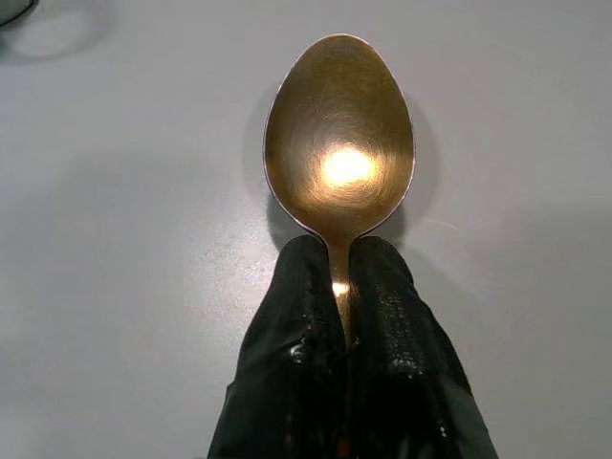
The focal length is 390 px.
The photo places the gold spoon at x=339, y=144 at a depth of eleven centimetres.
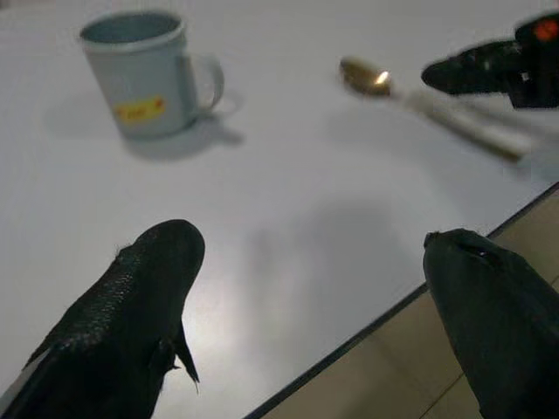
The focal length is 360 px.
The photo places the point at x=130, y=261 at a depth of seven centimetres.
